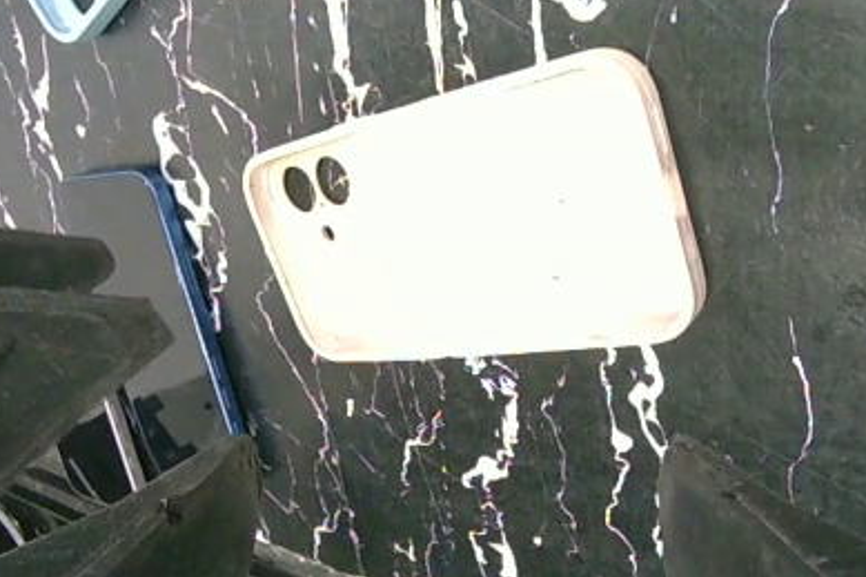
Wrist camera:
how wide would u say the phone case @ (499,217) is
About 8cm.
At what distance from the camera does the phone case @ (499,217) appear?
Roughly 25cm from the viewpoint.
